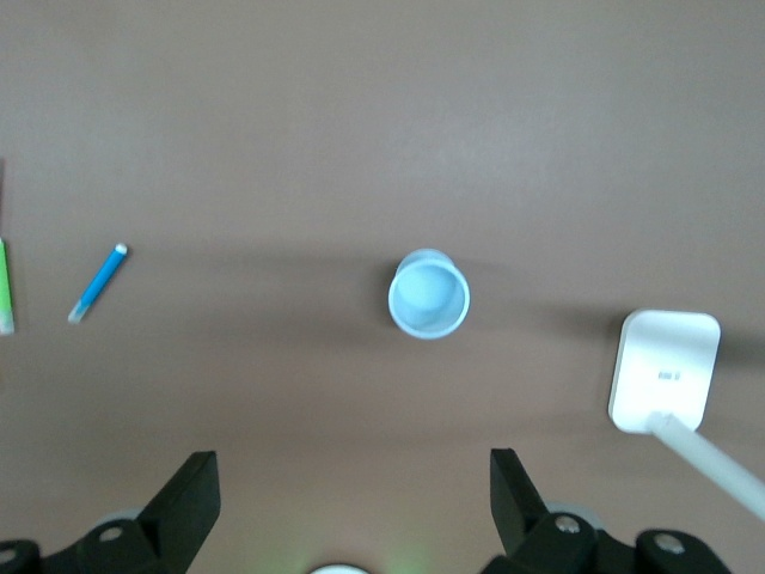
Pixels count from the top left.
Input: Along the approach axis only, how far from the fingertips to the blue cup at (428, 295)? Round it.
Output: I'd say 43 centimetres.
Input: Work out how much the end effector should move sideways and vertically to point at the blue cup at (428, 295). Round it.
Output: Approximately 7 centimetres to the right and 0 centimetres up.
